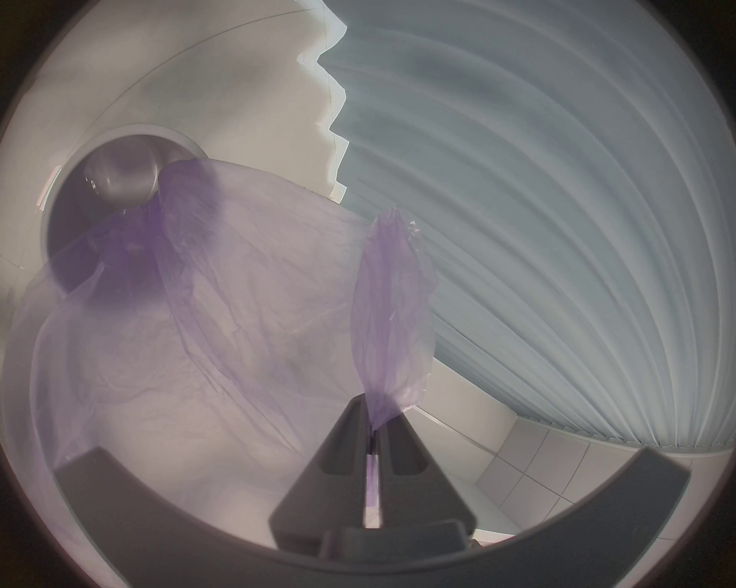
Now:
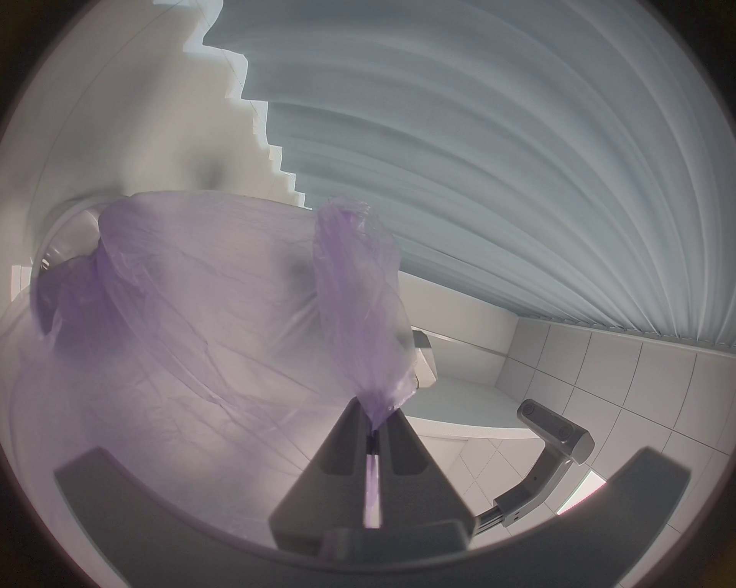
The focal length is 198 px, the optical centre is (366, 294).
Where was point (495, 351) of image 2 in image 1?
[485, 447]
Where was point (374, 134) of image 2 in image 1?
[435, 203]
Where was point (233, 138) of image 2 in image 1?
[308, 162]
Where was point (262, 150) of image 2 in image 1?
[328, 184]
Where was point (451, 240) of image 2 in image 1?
[474, 323]
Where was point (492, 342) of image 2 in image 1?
[484, 438]
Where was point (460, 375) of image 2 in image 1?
[441, 464]
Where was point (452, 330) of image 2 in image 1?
[447, 415]
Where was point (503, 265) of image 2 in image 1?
[519, 360]
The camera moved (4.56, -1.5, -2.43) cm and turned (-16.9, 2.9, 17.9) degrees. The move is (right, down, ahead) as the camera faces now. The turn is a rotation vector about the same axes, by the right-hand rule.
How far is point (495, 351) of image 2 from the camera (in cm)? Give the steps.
In image 1: (485, 447)
Lens distortion: too large to triangulate
Depth ≈ 238.7 cm
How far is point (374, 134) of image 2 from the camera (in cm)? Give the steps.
In image 1: (435, 203)
Lens distortion: too large to triangulate
Depth ≈ 51.2 cm
